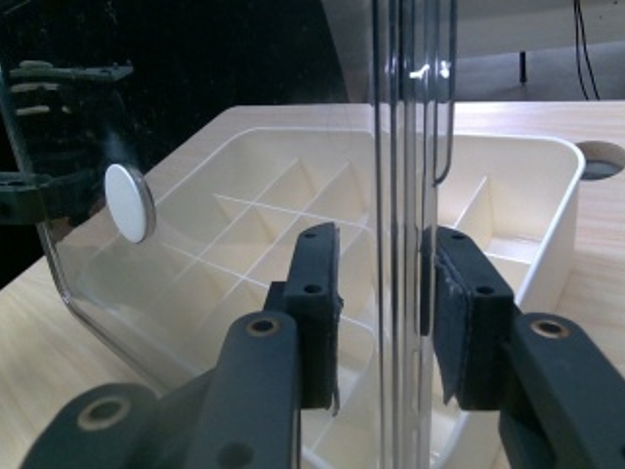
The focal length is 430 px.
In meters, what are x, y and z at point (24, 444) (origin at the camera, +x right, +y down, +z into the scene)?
(-0.211, 0.155, 0.327)

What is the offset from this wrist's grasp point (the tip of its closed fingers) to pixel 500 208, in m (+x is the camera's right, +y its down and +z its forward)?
(0.106, -0.024, 0.156)

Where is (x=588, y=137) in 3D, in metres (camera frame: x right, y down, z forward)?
(0.221, -0.078, 0.323)

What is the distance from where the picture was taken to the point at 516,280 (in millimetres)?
213

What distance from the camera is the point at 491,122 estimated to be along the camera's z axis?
0.391 meters

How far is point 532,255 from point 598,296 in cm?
4.5

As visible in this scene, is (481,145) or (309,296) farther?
(481,145)

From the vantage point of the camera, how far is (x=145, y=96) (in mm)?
205

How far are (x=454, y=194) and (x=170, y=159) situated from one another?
183 millimetres

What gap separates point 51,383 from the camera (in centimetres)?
36.5

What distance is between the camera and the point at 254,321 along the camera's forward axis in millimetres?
72

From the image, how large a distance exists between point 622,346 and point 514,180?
10.7 centimetres

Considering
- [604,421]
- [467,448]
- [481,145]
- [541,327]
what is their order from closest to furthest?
[604,421] < [541,327] < [467,448] < [481,145]

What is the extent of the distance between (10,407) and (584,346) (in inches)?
17.18

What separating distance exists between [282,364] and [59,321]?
0.449 metres

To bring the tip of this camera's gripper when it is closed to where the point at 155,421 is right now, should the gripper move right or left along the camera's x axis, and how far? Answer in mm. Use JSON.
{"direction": "left", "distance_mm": 38}

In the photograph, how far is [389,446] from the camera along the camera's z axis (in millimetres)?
94

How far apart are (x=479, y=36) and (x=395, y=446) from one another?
1682 millimetres

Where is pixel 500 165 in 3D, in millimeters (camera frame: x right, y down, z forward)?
(114, -42, 248)

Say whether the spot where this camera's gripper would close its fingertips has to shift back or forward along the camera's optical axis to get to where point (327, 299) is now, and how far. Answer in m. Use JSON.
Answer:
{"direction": "back", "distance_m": 0.035}

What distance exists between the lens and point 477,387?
0.076m

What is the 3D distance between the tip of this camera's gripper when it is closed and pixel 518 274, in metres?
0.135

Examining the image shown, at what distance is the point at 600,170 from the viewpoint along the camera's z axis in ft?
1.039

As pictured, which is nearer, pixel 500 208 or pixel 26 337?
pixel 500 208

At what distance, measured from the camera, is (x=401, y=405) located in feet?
0.300

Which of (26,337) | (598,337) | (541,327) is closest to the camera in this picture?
(541,327)

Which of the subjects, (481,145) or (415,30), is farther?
(481,145)
